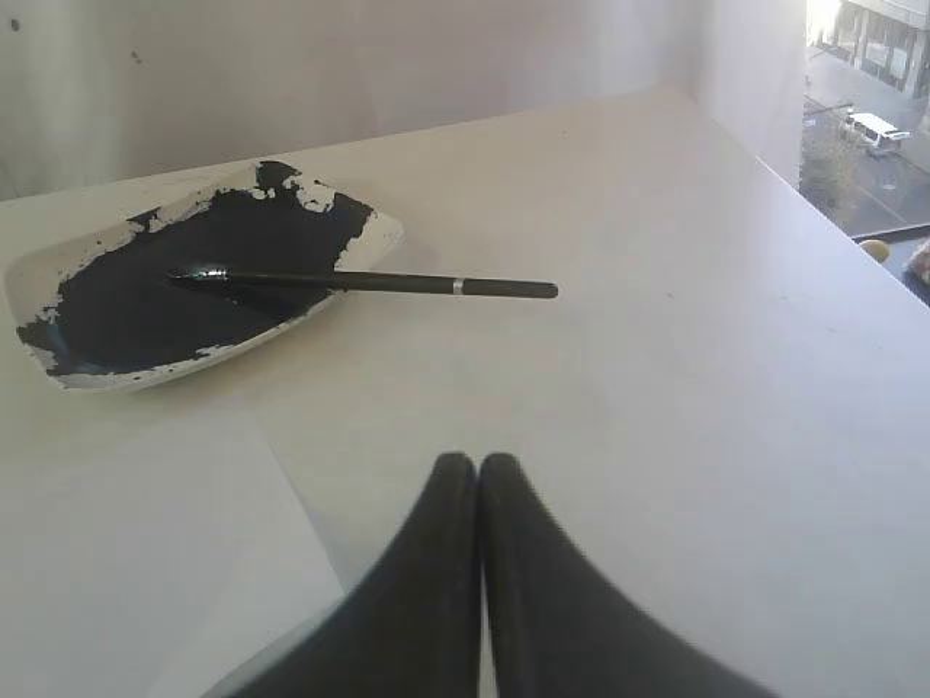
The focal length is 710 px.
Q1. The white paper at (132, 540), left of the hand or right of it?
A1. Left

Q2. how far left or right do the fingers have to go to be in line with the white paint dish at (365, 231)
A2. Left 7.0 cm

Q3. how far sideways is the black-handled brush from the tool tip
A3. Left 4.8 cm

Q4. How should the TCP move vertically in its camera image, up or down, to point straight at the white paper?
A4. Down

Q5. Measured only along the gripper's pointing direction, how far away from the fingertips is the white paint dish?
A5. 42.0 cm

